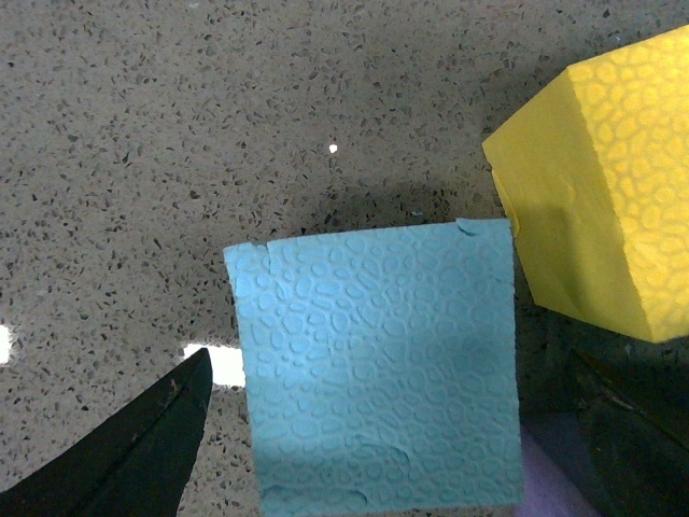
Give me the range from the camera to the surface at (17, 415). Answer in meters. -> It's roughly 0.154 m from the lens.
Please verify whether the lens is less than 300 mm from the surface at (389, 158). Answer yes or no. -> Yes.
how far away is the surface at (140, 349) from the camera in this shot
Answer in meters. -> The camera is 0.151 m from the surface at (140, 349).
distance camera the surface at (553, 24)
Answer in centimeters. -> It's about 14.0 cm away.
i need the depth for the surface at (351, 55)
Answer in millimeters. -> I'd estimate 144 mm.
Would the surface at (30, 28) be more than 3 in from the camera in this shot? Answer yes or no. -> Yes.
